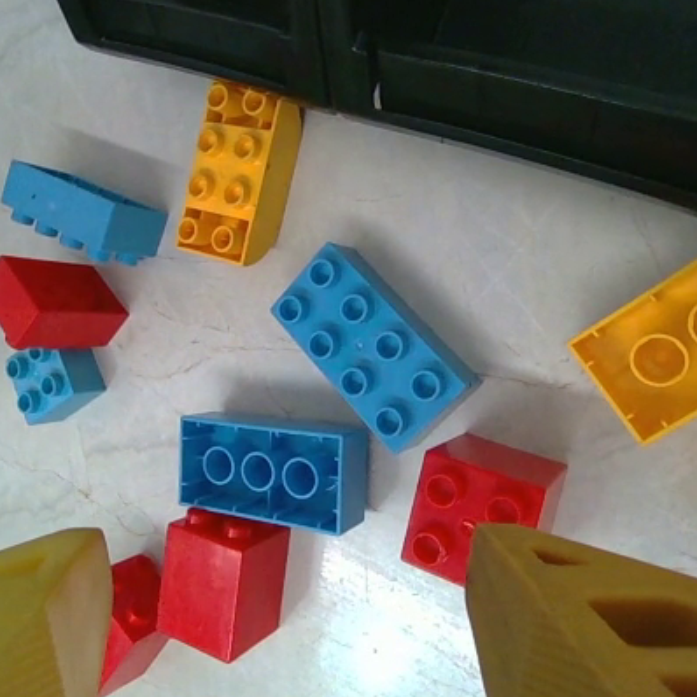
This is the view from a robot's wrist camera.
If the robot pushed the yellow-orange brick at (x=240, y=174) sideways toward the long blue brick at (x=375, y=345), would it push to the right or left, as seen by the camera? right
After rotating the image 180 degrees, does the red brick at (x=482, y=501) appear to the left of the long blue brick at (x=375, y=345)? yes
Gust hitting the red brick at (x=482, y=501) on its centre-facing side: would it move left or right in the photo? right
